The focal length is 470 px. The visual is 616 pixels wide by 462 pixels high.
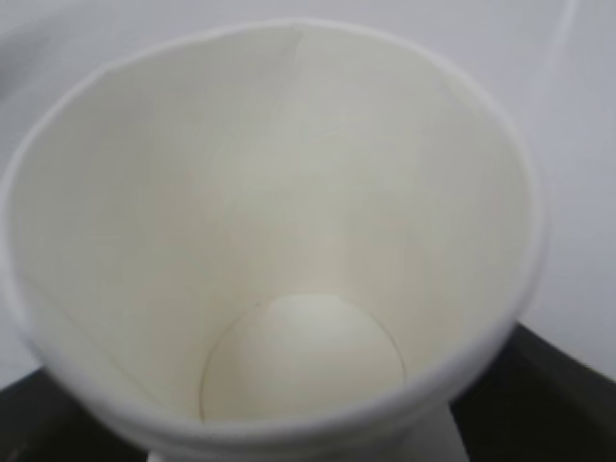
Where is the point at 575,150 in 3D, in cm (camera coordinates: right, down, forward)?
(10.2, -2.4, 18.3)

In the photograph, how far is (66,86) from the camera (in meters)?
0.24

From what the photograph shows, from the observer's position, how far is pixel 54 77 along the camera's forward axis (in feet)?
0.80

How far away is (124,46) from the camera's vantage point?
0.26 m

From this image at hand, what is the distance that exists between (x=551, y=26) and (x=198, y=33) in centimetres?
18.6

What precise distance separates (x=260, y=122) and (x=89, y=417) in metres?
0.07

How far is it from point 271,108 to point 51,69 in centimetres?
19.8

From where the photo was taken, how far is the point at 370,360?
13.7 cm

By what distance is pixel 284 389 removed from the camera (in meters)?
0.13

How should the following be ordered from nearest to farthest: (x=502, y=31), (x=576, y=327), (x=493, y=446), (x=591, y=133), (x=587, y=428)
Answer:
(x=587, y=428), (x=493, y=446), (x=576, y=327), (x=591, y=133), (x=502, y=31)

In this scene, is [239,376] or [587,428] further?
[239,376]

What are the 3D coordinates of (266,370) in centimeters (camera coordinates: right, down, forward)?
(-1.3, 4.6, 13.8)

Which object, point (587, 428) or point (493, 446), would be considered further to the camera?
point (493, 446)

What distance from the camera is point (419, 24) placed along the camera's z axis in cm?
25.3

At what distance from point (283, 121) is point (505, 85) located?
14.6cm

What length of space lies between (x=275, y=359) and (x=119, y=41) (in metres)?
0.21

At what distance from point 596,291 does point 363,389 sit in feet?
0.25

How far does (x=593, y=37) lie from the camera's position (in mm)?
233

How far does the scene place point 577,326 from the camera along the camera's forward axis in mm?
136

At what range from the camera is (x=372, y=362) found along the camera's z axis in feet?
0.45

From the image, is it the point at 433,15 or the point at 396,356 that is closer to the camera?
the point at 396,356

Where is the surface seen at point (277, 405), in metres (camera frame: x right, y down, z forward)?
(-0.009, 0.053, 0.132)

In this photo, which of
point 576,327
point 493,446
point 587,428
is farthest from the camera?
point 576,327
